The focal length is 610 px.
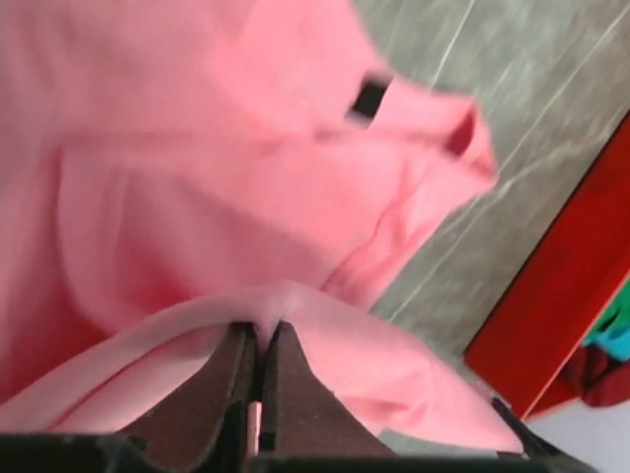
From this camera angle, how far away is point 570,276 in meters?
0.52

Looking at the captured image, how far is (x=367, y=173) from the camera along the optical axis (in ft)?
0.94

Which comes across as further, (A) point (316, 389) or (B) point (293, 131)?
(B) point (293, 131)

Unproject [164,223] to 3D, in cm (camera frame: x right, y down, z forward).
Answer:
(-5.3, -0.5, 21.3)

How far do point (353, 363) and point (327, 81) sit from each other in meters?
0.11

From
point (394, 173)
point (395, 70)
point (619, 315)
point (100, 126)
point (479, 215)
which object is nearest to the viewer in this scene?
point (100, 126)

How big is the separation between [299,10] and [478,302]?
0.37m

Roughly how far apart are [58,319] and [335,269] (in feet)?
0.44

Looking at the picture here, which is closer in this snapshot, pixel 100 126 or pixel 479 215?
pixel 100 126

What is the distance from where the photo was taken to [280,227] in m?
0.26

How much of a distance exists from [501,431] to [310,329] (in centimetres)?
16.8

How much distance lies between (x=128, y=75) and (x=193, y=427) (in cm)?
13.4

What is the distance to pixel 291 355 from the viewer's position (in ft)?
0.38

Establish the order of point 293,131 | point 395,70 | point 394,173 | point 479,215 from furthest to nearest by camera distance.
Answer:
1. point 479,215
2. point 394,173
3. point 395,70
4. point 293,131

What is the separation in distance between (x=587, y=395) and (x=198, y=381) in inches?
27.85

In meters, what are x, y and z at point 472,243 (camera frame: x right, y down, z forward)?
(0.113, 0.005, 0.443)

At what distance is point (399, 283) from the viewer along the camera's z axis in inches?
15.63

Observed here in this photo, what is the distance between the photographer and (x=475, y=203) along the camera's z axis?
1.341ft

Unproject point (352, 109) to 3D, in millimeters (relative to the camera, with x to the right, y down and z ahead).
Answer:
(16, -54, 263)

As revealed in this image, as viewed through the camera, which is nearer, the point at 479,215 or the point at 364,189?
the point at 364,189

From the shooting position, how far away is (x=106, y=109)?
0.609ft

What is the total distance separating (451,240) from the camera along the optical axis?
416mm

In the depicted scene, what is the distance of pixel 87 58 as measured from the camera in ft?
0.57
